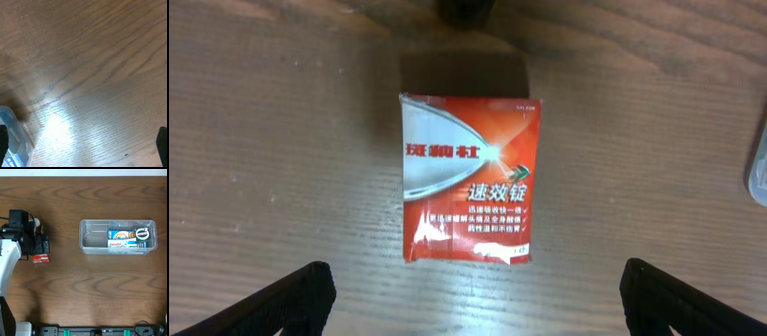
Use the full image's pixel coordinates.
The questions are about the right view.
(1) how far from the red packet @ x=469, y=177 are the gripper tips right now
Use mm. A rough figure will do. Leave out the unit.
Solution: 62
